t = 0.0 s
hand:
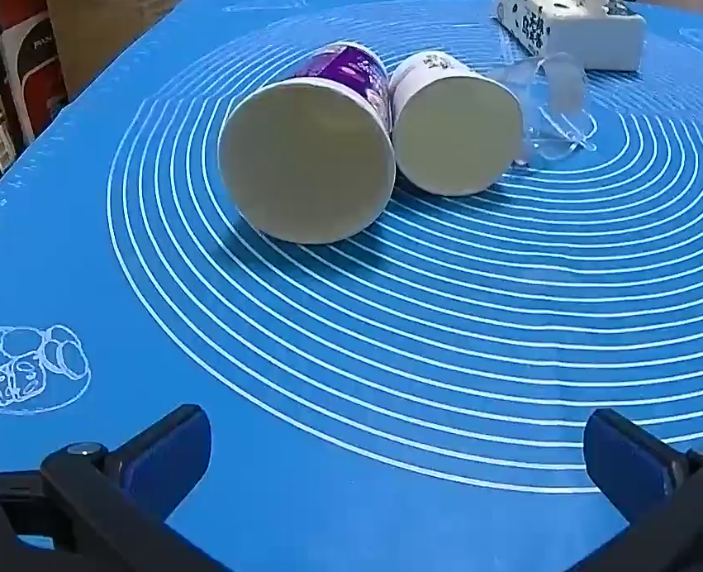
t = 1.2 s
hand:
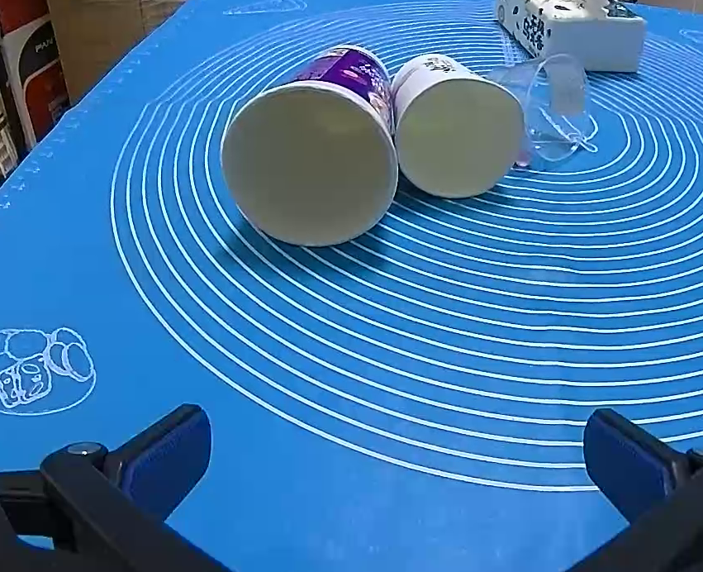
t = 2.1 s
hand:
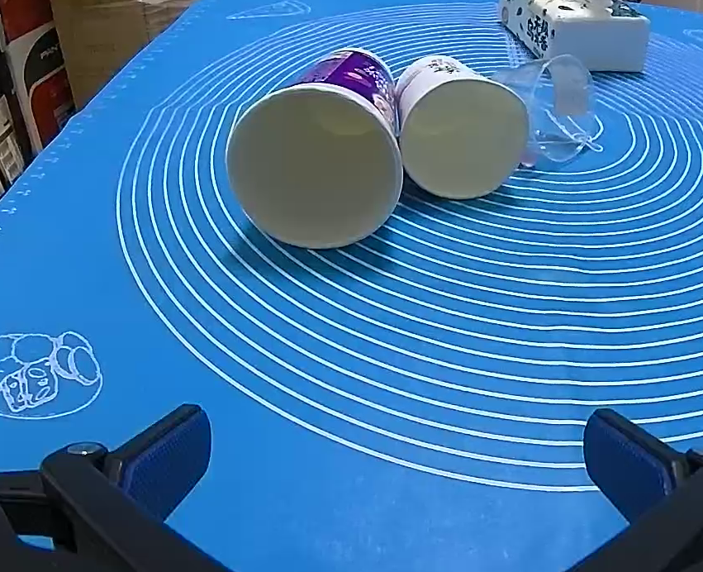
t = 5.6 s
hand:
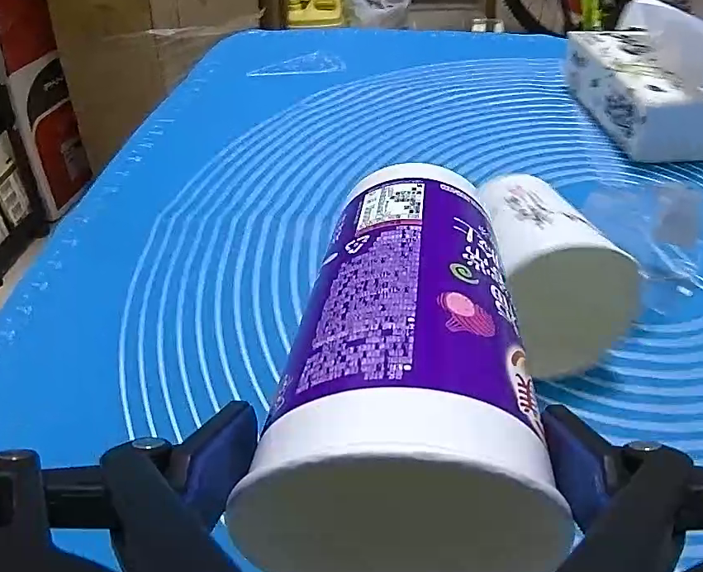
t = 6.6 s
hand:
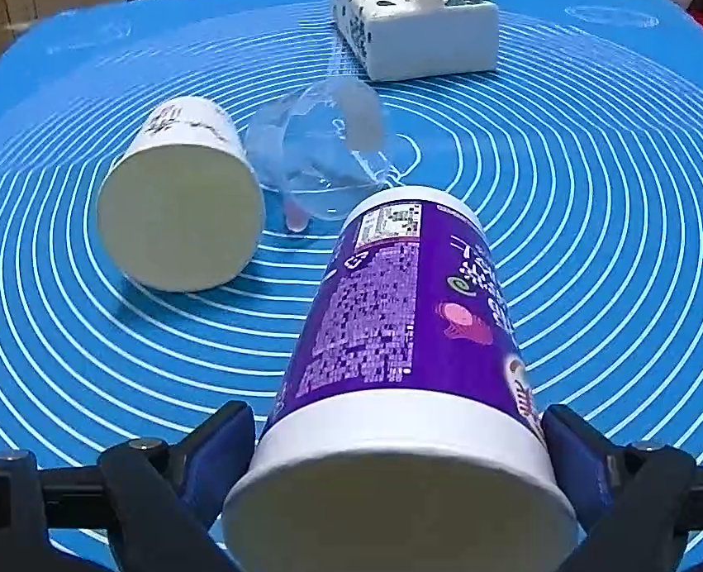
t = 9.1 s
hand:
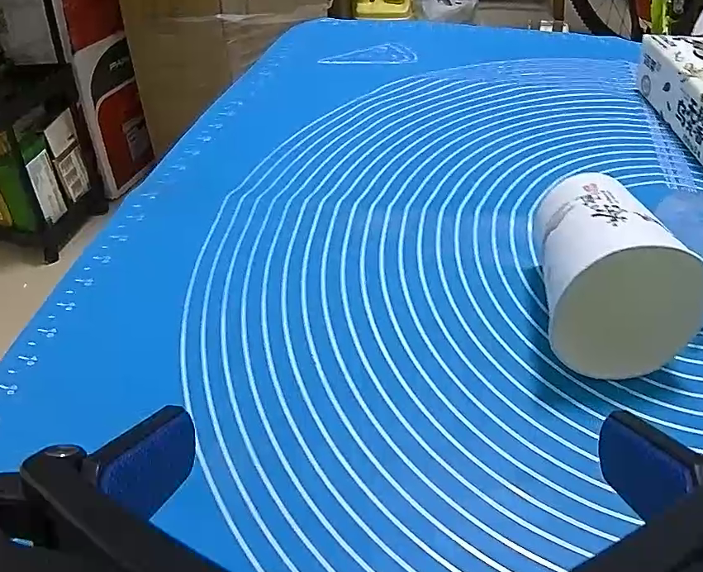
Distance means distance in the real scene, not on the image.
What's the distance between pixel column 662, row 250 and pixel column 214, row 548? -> Straight line: 19.3 centimetres.
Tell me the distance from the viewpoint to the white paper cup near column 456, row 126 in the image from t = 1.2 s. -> It's about 30.0 centimetres away.
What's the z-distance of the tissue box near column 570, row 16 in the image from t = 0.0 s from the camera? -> Approximately 42.0 centimetres.
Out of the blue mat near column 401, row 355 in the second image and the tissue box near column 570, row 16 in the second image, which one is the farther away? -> The tissue box.
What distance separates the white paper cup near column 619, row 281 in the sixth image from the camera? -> It's 21.2 centimetres away.
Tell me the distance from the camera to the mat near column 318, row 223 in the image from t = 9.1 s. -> The camera is 33.9 centimetres from the mat near column 318, row 223 in the image from t = 9.1 s.
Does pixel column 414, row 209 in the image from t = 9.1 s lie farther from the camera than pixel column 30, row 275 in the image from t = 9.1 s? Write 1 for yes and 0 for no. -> 0
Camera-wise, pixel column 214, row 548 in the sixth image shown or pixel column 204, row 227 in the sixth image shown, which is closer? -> pixel column 214, row 548 in the sixth image shown
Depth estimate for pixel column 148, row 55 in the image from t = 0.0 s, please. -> I'd say 49.6 centimetres.
